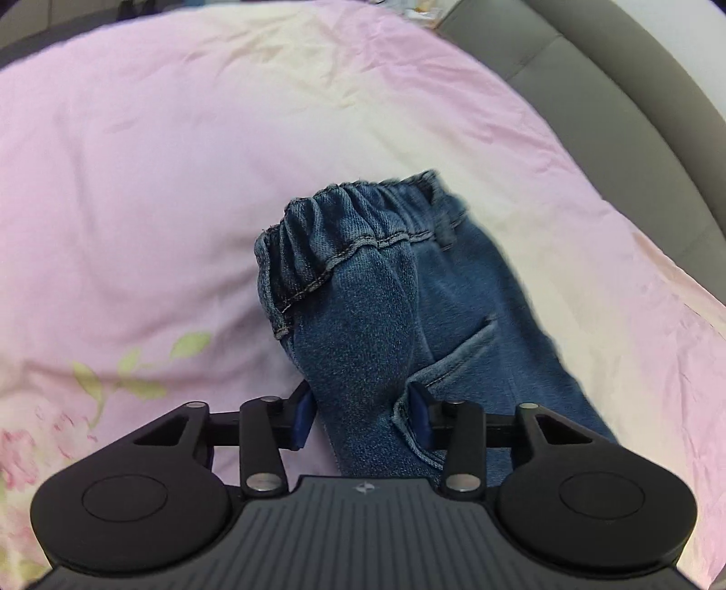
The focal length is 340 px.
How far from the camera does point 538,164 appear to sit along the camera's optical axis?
462 mm

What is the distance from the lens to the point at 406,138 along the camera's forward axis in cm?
36.0

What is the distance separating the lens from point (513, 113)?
0.480 meters

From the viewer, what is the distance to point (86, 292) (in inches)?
6.19

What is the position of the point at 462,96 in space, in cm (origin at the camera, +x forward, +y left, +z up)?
(45.2, -15.2, 33.2)

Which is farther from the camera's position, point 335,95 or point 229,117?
point 335,95

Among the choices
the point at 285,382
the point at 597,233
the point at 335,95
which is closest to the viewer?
the point at 285,382

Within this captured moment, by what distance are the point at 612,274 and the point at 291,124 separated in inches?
20.16

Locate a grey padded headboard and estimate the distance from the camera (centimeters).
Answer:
(613, 90), 56.6 centimeters

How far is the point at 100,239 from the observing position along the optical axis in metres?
0.173

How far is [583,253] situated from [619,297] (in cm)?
10.4

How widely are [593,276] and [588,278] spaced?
1.8cm

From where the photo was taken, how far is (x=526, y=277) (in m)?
0.339

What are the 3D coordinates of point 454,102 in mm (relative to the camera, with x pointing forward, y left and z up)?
(442, -134, 311)

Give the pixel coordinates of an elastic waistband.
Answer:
[327,226]

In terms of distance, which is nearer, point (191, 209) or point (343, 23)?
point (191, 209)

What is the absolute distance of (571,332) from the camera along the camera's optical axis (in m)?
0.339

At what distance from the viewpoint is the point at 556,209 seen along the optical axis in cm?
43.0

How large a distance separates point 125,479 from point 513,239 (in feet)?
1.290
